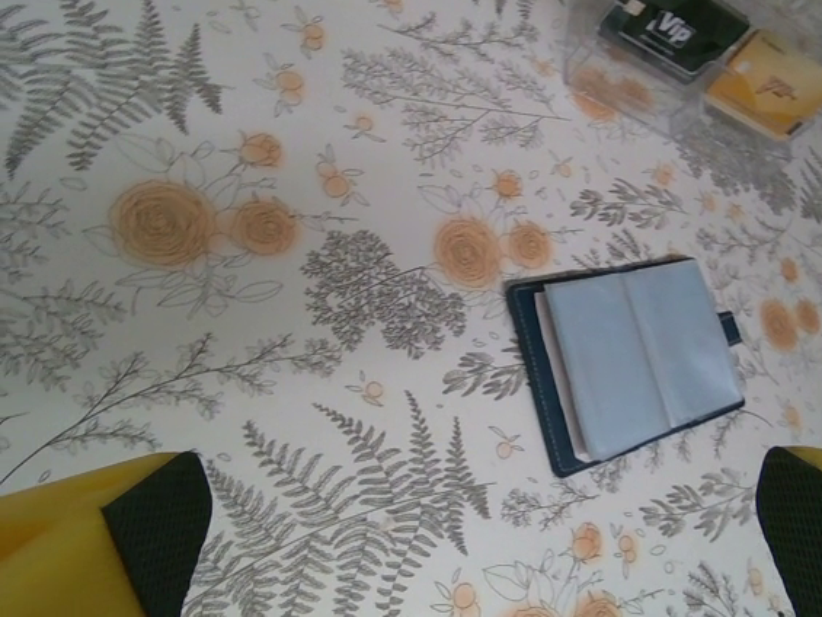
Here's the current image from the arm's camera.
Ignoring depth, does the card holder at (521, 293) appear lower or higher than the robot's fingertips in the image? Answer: higher
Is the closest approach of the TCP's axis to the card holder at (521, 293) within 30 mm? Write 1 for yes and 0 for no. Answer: 0
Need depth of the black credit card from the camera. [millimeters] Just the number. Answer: 376
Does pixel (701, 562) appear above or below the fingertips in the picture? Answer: below
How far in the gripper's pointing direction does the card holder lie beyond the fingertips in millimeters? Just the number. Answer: 204
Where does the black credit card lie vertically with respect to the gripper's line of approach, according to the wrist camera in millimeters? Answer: up by 56
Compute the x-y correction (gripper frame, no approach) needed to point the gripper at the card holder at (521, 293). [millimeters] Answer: right by 25 and down by 76
